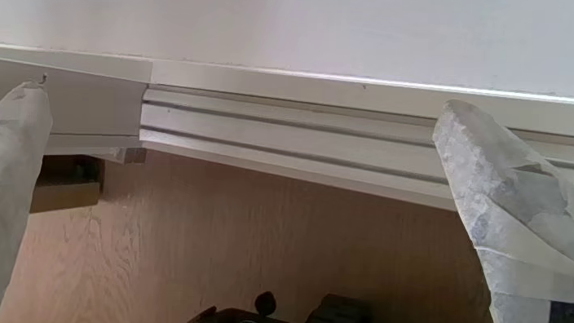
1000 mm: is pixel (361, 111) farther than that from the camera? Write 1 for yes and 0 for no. 0
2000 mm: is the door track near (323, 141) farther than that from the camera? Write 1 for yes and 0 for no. 0
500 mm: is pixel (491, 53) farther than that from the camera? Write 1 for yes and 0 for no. 0
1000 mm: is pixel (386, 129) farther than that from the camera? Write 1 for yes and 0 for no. 0
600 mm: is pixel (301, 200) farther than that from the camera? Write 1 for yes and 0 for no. 1
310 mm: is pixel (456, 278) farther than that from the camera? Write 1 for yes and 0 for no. 1
